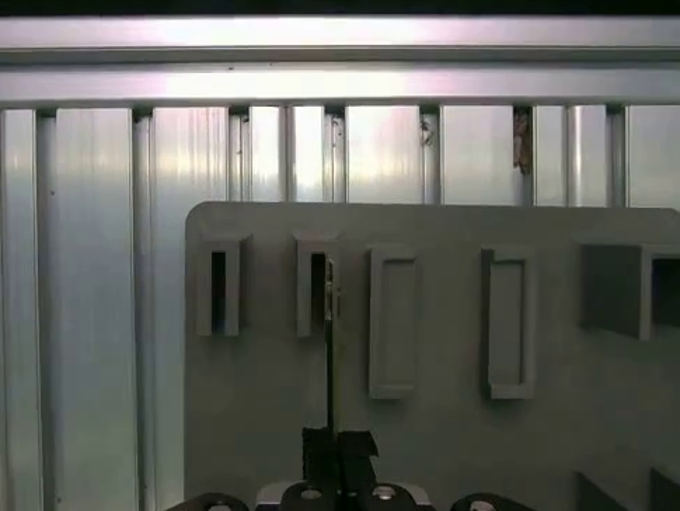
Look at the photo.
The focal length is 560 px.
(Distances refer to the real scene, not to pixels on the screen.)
The estimated distance from the spot at pixel (x=596, y=184) to the spot at pixel (x=478, y=451) is 12.2 centimetres.
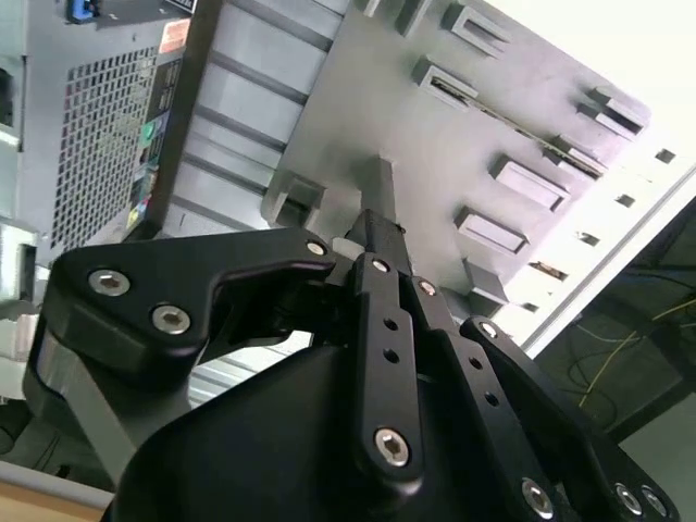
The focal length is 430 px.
The estimated distance from the spot at pixel (x=424, y=414) to the spot at pixel (x=543, y=149) is 28.0 centimetres.
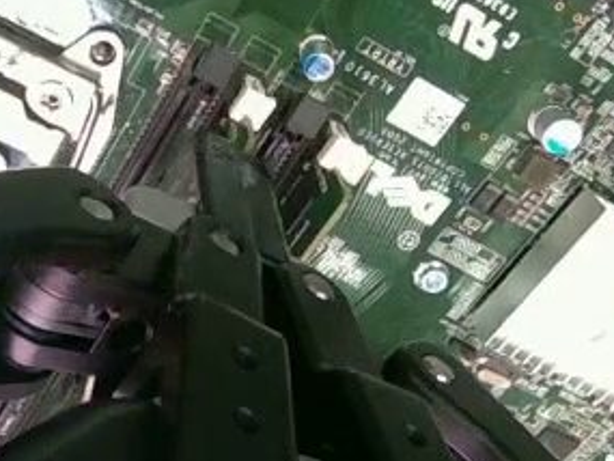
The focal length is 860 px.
The estimated distance from the spot at pixel (x=61, y=231) to the spot at pixel (x=22, y=136) is 7.6 centimetres.
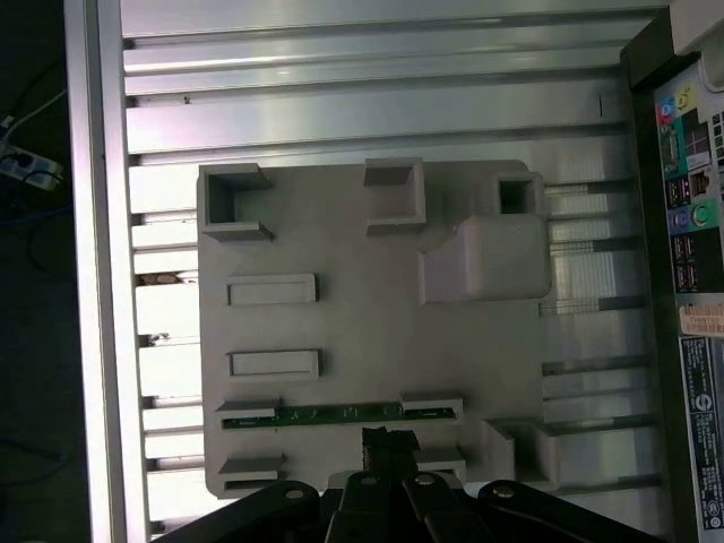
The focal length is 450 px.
The estimated distance from the spot at pixel (x=710, y=279) to the spot at pixel (x=325, y=379) is 23.3 centimetres.
